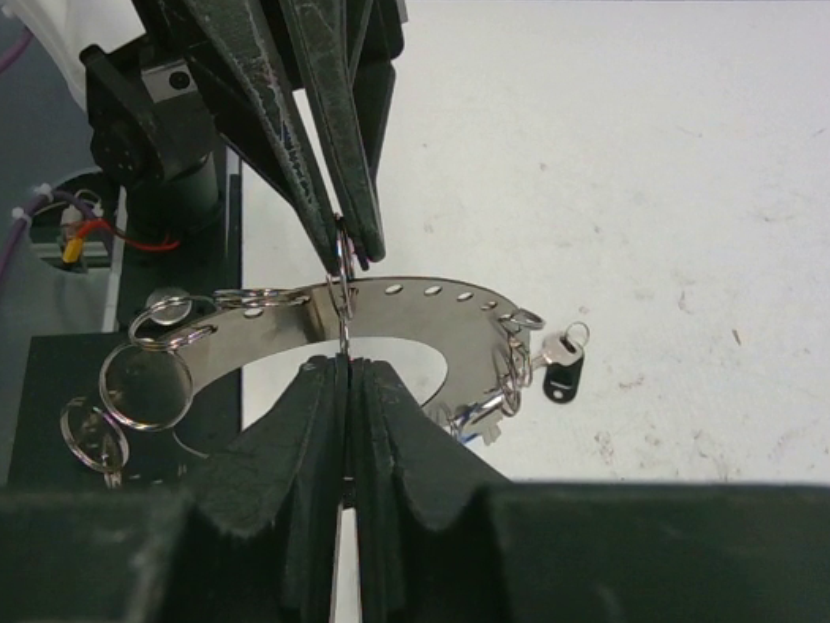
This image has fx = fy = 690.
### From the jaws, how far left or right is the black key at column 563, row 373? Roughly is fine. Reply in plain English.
Compared with the fingertips, the black key at column 563, row 373 sits off to the side by 14 cm right.

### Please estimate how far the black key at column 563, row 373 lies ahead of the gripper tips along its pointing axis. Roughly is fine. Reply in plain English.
Along the gripper's pointing direction, the black key at column 563, row 373 lies ahead of the fingertips by 17 cm.

